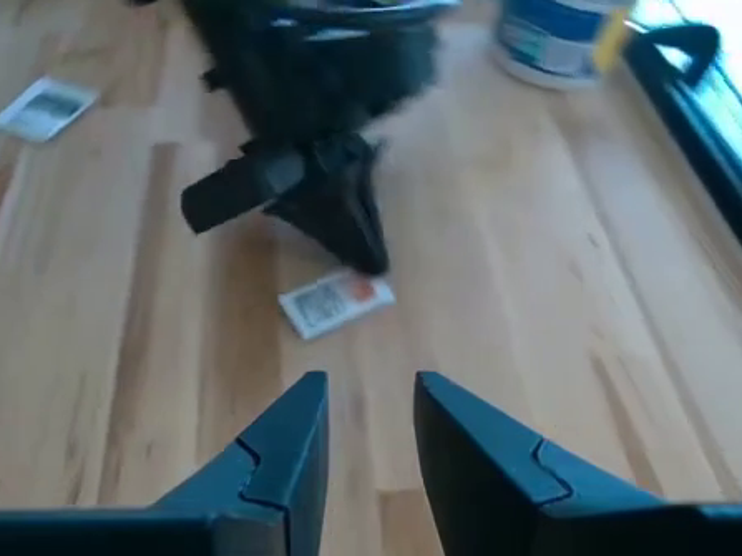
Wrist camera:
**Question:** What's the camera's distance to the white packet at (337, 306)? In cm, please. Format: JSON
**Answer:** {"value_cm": 31.9}

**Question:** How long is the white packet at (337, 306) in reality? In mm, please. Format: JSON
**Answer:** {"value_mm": 64}

